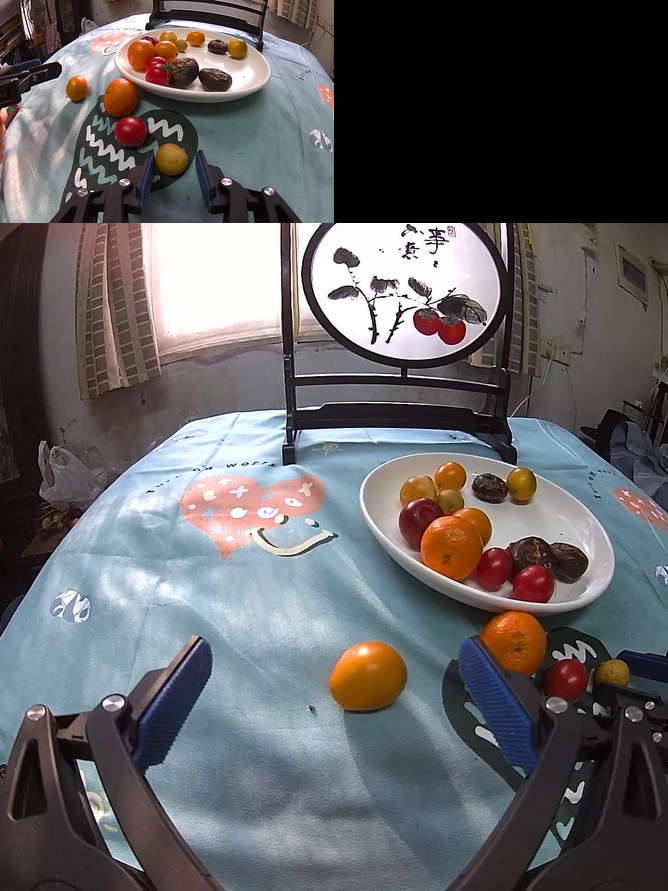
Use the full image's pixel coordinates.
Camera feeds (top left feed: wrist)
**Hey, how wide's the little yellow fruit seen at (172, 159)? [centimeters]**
2.9 centimeters

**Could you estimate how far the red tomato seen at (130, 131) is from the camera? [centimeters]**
12.5 centimeters

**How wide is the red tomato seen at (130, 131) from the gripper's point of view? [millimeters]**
31 millimeters

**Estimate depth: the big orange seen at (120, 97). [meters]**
0.141 meters

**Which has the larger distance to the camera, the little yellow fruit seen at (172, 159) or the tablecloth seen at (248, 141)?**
the tablecloth

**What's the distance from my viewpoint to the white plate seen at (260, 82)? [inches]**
6.2 inches

